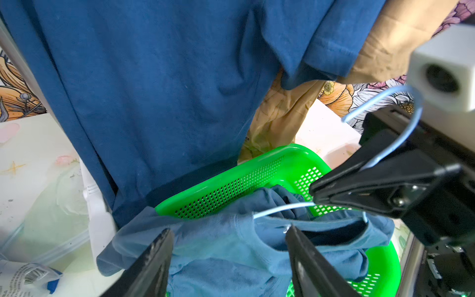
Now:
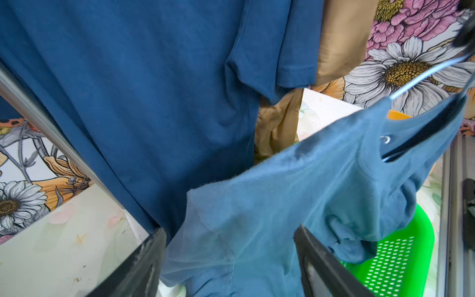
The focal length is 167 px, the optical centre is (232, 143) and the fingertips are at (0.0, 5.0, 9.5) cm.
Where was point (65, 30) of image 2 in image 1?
out of view
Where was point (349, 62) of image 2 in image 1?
[391, 67]
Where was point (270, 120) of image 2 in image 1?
[276, 108]
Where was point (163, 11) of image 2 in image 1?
out of view
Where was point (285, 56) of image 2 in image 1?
[329, 25]
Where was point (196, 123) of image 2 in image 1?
[191, 78]
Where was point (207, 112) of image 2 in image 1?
[208, 68]
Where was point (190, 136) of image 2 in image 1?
[180, 90]
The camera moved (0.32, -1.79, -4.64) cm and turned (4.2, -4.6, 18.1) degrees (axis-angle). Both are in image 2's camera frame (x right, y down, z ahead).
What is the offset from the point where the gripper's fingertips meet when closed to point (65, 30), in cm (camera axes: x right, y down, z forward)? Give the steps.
In image 1: out of view, so can't triangulate
Estimated depth ~ 17.7 cm
Right of the camera ~ -17.8 cm
Down from the camera ~ -11.3 cm
Offset = (right, down, depth) - fingertips = (-17.8, -11.3, 17.7) - (0.0, 5.0, 9.5) = (-17.8, -16.3, 8.2) cm
Would the fingertips close on that exact spot? no
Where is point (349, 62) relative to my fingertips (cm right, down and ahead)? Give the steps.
In image 1: (391, 67)
Lens distortion: small
With the camera's turn undone = (391, 67) rotated by (-4.2, 4.6, -18.1) degrees = (379, 27)
Disparity in y = 27 - 62 = -35 px
Pixels from centre = 27 - 143 = -116 px
Depth = (focal length * move down - pixels from centre * move ahead) / disparity = (167 * (-1.79) - (-116) * (-4.64)) / (-35) = (-298.93 - 538.24) / (-35) = -837.17 / (-35) = 23.9 cm
Right of the camera ~ 16.8 cm
Down from the camera ~ -10.9 cm
Offset = (right, down, depth) - fingertips = (16.8, -10.9, 23.9) - (0.0, 5.0, 9.5) = (16.8, -15.9, 14.4) cm
Would the fingertips close on that exact spot? no
